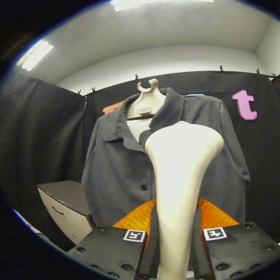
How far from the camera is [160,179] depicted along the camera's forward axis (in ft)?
0.392

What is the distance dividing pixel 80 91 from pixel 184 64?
4.972 feet

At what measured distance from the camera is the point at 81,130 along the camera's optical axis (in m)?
1.413

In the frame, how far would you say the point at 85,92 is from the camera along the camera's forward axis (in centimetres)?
151.0

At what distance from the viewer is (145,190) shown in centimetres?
28.3

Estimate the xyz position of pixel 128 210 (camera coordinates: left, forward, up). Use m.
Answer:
(0.046, 0.295, -0.213)

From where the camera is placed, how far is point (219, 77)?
818 millimetres

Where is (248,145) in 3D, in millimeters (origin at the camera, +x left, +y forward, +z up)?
(-746, 658, -36)

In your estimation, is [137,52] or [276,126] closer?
[276,126]

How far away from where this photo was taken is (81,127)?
1416 mm

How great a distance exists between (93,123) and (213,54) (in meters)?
2.085

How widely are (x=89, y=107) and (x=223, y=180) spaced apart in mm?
1568

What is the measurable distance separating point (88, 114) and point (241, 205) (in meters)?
1.582

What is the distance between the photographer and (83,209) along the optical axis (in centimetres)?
41.8

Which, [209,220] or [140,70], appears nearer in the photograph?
[209,220]

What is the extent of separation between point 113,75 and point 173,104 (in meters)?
2.149

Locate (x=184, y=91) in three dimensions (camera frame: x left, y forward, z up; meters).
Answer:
(-0.344, 0.935, 0.466)

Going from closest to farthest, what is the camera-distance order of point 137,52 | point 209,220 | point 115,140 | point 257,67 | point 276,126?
point 209,220
point 115,140
point 276,126
point 257,67
point 137,52

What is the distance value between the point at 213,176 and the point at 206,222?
0.182 meters

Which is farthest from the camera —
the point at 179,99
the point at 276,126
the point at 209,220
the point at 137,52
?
the point at 137,52

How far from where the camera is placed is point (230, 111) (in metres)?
0.746

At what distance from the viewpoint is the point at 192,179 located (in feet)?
0.346

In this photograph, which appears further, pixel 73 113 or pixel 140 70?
pixel 140 70
